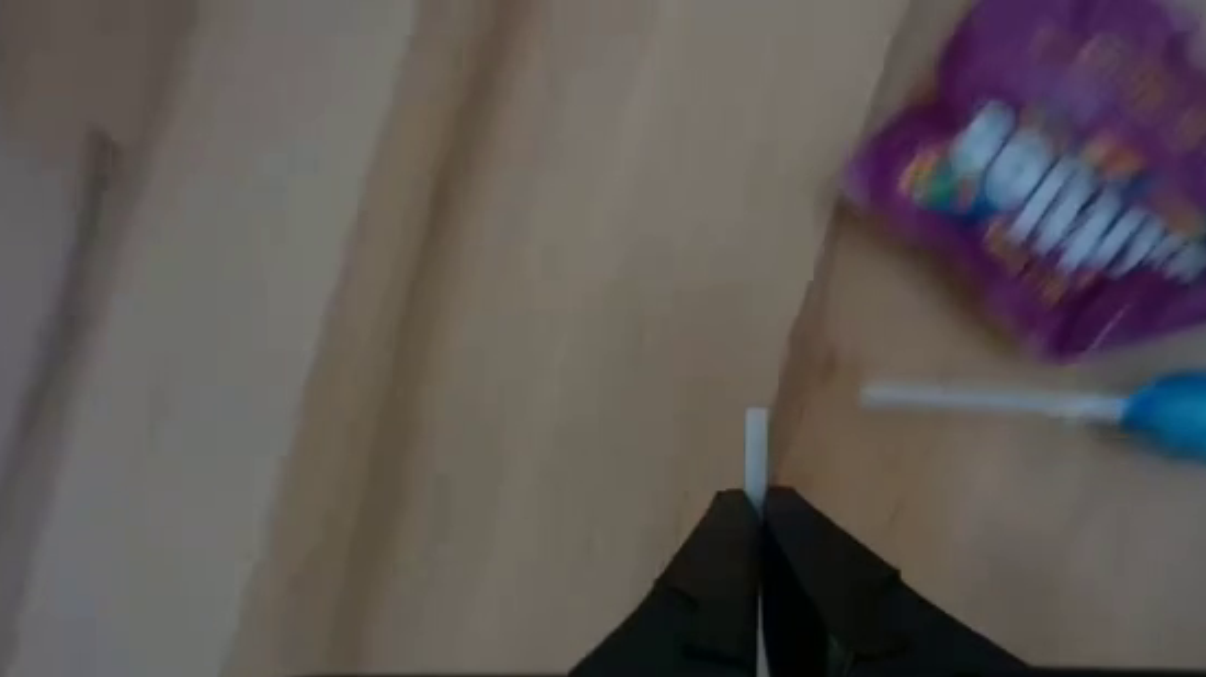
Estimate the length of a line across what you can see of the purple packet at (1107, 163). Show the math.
Real span ≈ 6.3 cm
Edges: (987, 309), (1191, 62)
Span in pixels = √((1191 - 987)² + (309 - 62)²) = 320 px
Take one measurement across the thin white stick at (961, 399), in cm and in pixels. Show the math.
Real span ≈ 5.2 cm
Edges: (860, 393), (1125, 409)
Span in pixels = √((1125 - 860)² + (409 - 393)²) = 265 px
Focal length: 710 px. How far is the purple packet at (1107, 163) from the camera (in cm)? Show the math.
Distance from the camera = focal length × real span / span in pixels = 710 × 6.3 / 320 = 14.0 cm
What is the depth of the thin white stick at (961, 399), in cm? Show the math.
Distance from the camera = focal length × real span / span in pixels = 710 × 5.2 / 265 = 13.9 cm
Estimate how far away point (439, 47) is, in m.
0.141
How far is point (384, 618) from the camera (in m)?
0.148
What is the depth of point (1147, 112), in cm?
13.6
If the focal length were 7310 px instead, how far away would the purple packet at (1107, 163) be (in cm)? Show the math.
Distance from the camera = focal length × real span / span in pixels = 7310 × 6.3 / 320 = 143.9 cm
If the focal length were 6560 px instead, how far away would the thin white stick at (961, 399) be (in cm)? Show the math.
Distance from the camera = focal length × real span / span in pixels = 6560 × 5.2 / 265 = 128.7 cm
